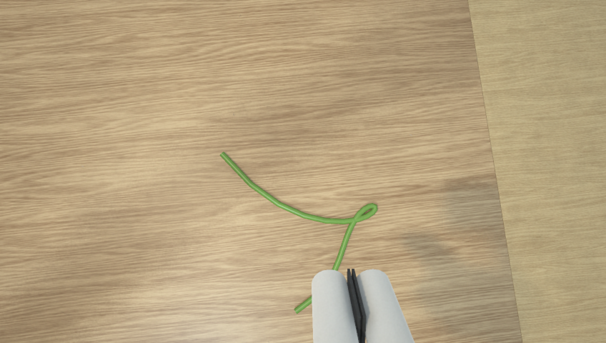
### What's the distance from the claw tips to the surface at (87, 165) (cm)? Number only.
34.3

### Is the fingertip distance to the surface at (53, 337) shorter than 78 centimeters?
Yes.

### what is distance of the surface at (303, 62) to the camera
(in cm) Number only.
38.5

### Using the camera on my hand, how far up or down is the surface at (303, 62) from where I point (cm)?
8.6 up

